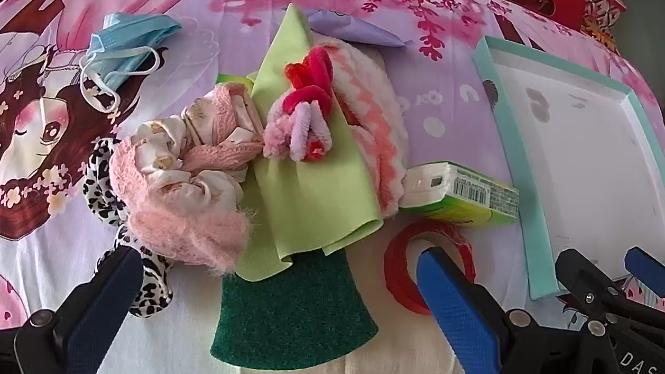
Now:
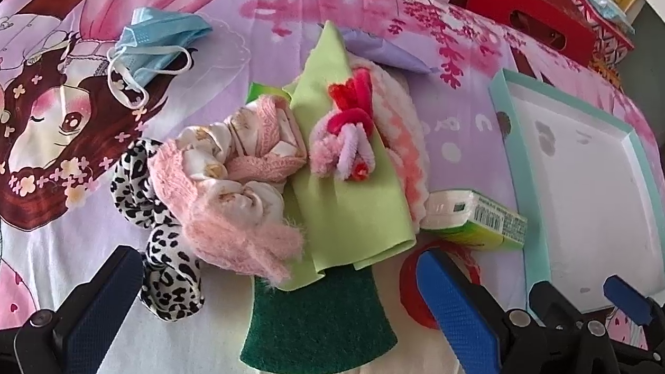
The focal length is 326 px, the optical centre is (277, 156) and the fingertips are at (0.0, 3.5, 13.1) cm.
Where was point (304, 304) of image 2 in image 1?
[273, 294]
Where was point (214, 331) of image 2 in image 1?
[191, 327]
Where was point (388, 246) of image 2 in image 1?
[354, 227]
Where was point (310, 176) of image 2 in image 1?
[268, 160]
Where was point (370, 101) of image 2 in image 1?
[328, 78]
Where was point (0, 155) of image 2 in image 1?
out of view
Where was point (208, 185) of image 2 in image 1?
[156, 176]
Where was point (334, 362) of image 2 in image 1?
[308, 355]
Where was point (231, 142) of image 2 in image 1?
[185, 132]
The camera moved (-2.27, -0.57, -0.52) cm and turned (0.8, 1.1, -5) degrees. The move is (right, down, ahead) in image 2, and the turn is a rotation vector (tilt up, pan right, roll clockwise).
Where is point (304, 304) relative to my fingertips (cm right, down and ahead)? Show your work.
Same point in image 1: (273, 294)
Lens distortion: small
With the camera's turn undone = (273, 294) rotated by (-0.8, -1.1, 5) degrees = (254, 298)
Disparity in x = 254 − 304 = -50 px
Pixels from centre = 254 − 277 = -23 px
Depth = (focal length × move right − pixels from centre × move ahead) ÷ disparity = (326 × (-2.27) − (-23) × (-0.52)) ÷ (-50) = (-740.02 − 11.96) ÷ (-50) = -751.98 ÷ (-50) = 15.0 cm
Right of the camera ≈ 1.3 cm
Down from the camera ≈ 7.3 cm
From the fingertips = (right, down, depth) − fingertips = (1.3, 7.3, 15.0) − (0.0, 3.5, 13.1) = (1.3, 3.8, 1.9) cm
Would the fingertips close on that exact spot? no
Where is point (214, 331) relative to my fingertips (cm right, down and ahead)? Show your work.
Same point in image 1: (191, 327)
Lens distortion: too large to triangulate
Depth by eye ≈ 15.7 cm
Right of the camera ≈ -3.5 cm
Down from the camera ≈ 9.5 cm
From the fingertips = (right, down, depth) − fingertips = (-3.5, 9.5, 15.7) − (0.0, 3.5, 13.1) = (-3.5, 6.0, 2.6) cm
Would the fingertips close on that exact spot? no
